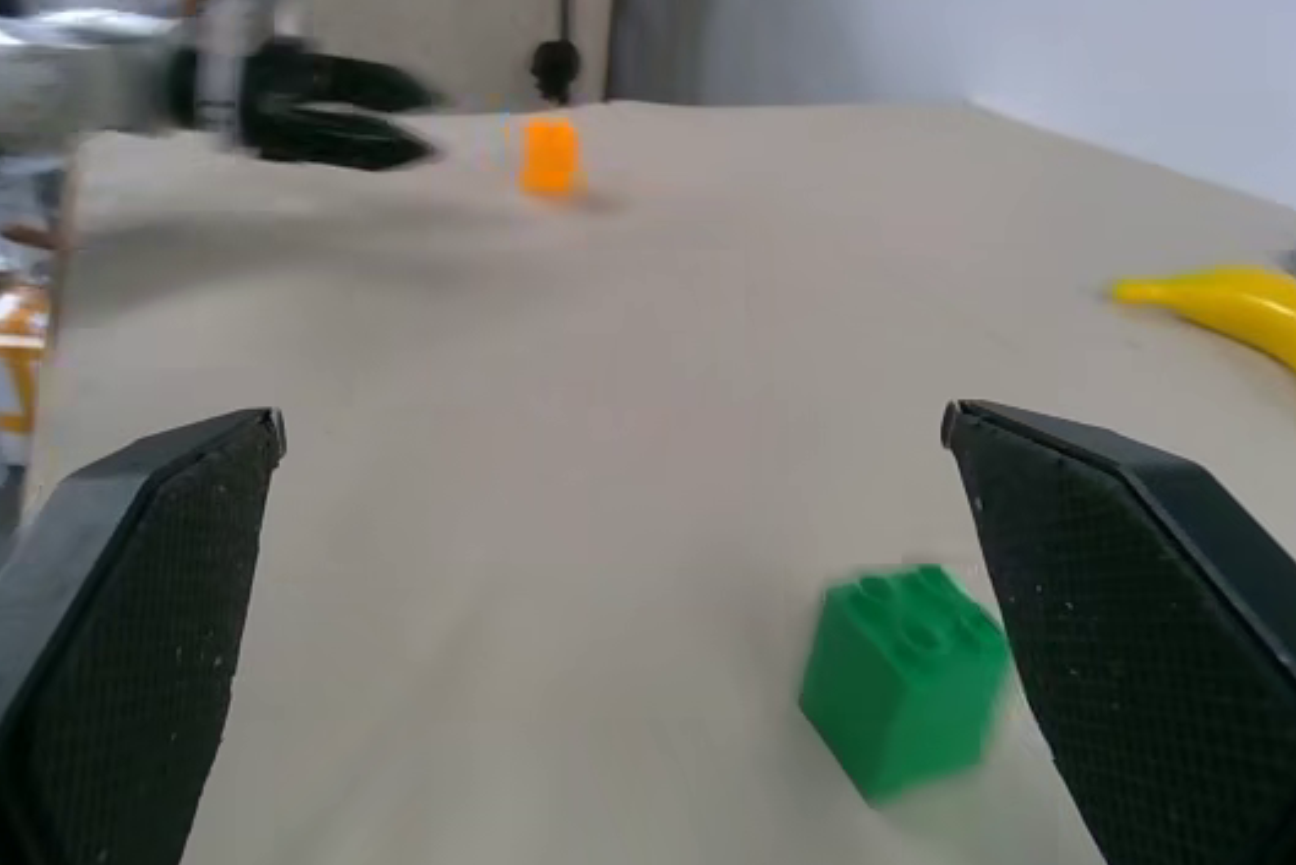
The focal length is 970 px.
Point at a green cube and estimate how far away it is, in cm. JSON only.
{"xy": [905, 675], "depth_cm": 20.0}
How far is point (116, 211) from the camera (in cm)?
52.0
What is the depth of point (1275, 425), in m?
0.39
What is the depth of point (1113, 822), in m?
0.07
